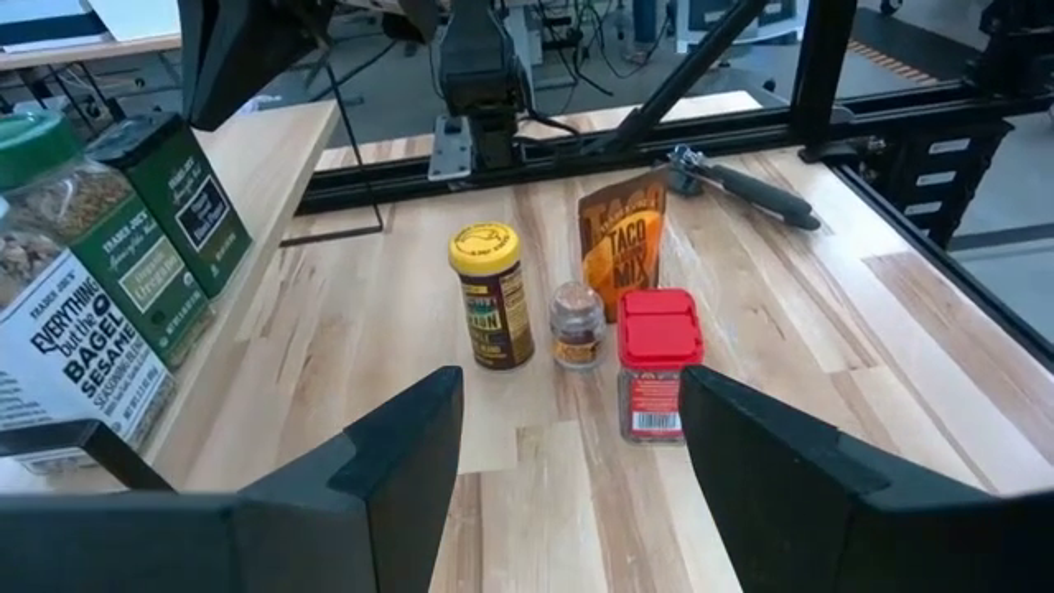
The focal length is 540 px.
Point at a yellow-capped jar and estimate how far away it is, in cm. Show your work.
Pixel: (485, 246)
Edge pixels: (465, 300), (524, 291)
Size in pixels = √((524 − 465)² + (300 − 291)²) = 60 px
Actual size ≈ 4.1 cm
Depth = focal length × actual size / size in pixels = 540 × 4.1 / 60 = 36.9 cm
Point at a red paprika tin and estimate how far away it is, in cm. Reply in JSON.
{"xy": [661, 335], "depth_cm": 31.3}
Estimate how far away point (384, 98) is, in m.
3.243
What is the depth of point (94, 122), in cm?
349.0
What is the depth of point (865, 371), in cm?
37.4
